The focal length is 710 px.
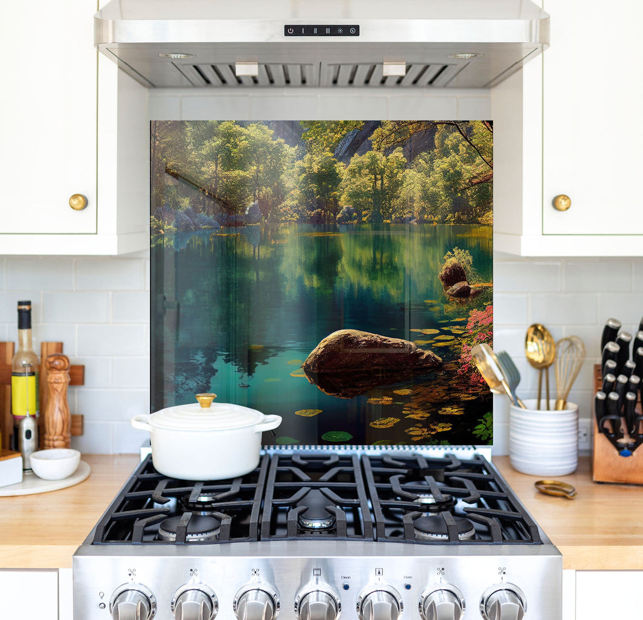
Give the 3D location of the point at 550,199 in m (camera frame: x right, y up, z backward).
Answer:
(0.57, 0.27, -1.76)

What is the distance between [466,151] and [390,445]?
933 mm

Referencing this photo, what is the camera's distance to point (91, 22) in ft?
5.73

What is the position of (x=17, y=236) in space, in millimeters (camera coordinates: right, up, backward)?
(-756, 182, -1775)

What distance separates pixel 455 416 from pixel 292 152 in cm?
96

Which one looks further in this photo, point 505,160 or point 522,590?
point 505,160

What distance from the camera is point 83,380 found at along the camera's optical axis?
2.21m

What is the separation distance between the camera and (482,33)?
1576mm

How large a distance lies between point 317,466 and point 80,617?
2.49 feet

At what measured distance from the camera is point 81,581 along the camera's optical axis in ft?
4.90

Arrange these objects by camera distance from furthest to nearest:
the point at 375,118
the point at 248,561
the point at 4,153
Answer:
1. the point at 375,118
2. the point at 4,153
3. the point at 248,561

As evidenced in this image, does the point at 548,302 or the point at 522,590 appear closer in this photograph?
the point at 522,590

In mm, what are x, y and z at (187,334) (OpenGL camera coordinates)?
(-416, -77, -2211)

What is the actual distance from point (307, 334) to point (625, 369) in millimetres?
917

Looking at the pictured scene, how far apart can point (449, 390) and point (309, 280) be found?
55cm

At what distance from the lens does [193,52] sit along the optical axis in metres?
1.68

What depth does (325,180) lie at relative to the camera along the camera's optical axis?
2.17 m

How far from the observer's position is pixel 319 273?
86.6 inches

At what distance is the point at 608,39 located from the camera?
5.71 feet

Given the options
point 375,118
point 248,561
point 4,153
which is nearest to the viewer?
point 248,561

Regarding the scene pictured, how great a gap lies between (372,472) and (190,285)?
0.79m

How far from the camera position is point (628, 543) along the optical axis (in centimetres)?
153

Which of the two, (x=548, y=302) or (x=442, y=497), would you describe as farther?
(x=548, y=302)
